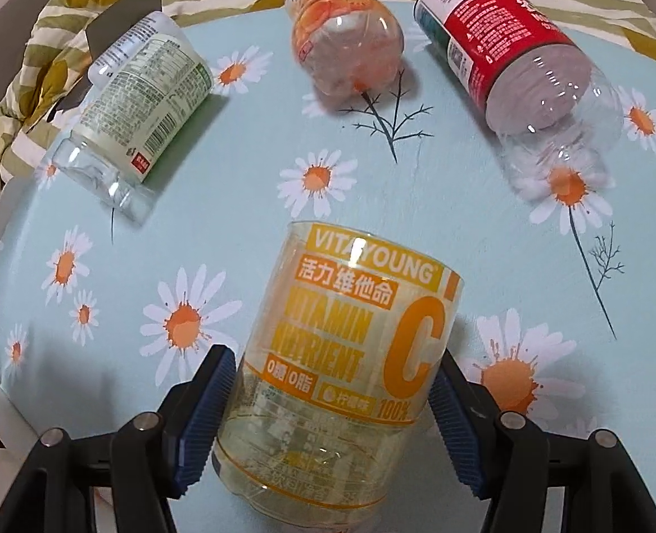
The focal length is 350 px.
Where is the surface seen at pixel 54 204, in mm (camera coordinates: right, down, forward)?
(-245, -55, 233)

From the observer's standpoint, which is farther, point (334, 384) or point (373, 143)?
point (373, 143)

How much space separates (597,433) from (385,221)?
122mm

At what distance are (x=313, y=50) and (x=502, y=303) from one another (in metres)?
0.145

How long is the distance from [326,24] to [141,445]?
176 mm

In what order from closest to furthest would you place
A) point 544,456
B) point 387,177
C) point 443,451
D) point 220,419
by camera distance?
point 544,456 → point 220,419 → point 443,451 → point 387,177

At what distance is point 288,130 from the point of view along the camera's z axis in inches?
7.34

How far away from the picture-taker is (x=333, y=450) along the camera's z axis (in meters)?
0.078

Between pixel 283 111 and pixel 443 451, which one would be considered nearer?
pixel 443 451

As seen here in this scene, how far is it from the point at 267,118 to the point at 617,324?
0.219 meters

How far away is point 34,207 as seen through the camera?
0.801ft

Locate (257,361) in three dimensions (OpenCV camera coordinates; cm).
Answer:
(-1.9, 2.5, 8.7)

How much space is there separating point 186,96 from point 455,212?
6.71 inches

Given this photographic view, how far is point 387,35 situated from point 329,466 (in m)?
0.176

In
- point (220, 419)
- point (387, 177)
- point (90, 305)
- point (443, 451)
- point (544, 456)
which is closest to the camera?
point (544, 456)

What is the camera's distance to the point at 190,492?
0.437 ft

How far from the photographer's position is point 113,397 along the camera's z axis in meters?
0.160

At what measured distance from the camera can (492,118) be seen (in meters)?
0.137

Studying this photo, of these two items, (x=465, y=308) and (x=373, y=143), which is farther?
(x=373, y=143)

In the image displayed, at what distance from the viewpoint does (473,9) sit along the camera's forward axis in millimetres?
120

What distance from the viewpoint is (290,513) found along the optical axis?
0.245 feet

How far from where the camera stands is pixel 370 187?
0.163 meters

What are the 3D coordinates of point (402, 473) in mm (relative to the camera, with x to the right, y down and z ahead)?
(30, 84, 119)
